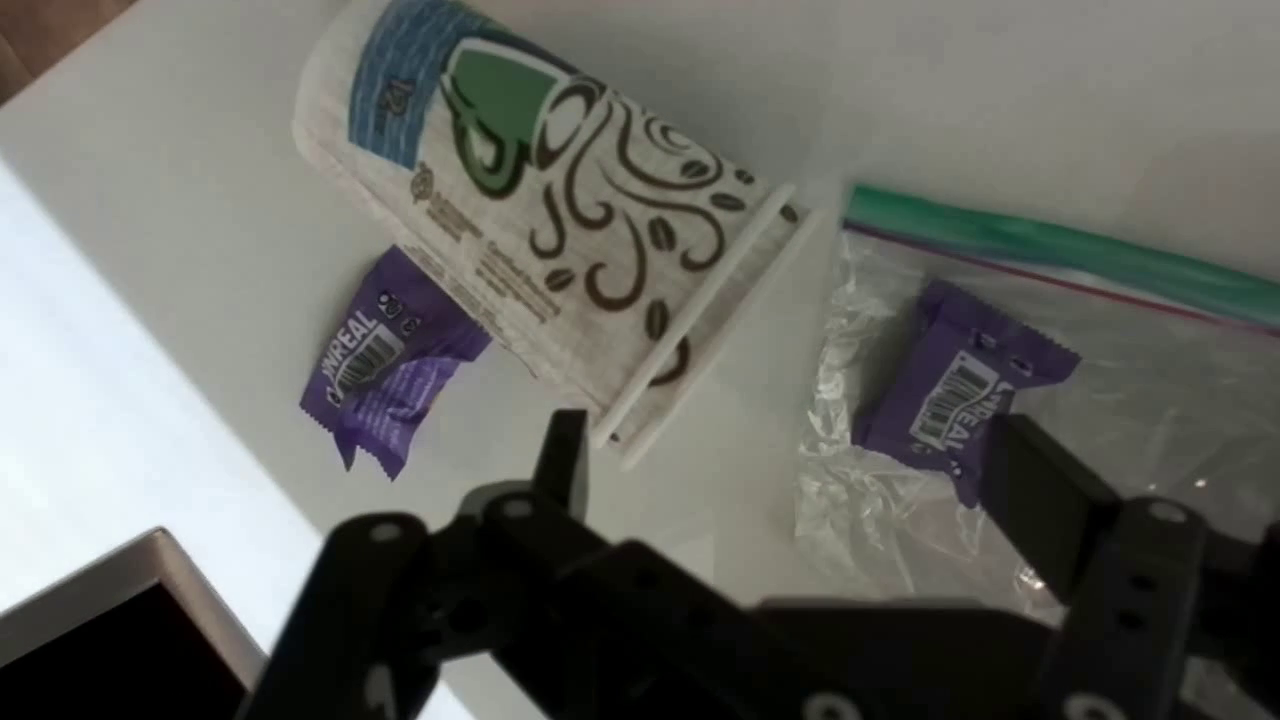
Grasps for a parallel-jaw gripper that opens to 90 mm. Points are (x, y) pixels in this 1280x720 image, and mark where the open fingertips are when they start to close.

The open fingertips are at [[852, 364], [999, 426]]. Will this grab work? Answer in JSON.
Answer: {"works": true}

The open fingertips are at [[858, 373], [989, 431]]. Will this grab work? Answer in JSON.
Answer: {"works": true}

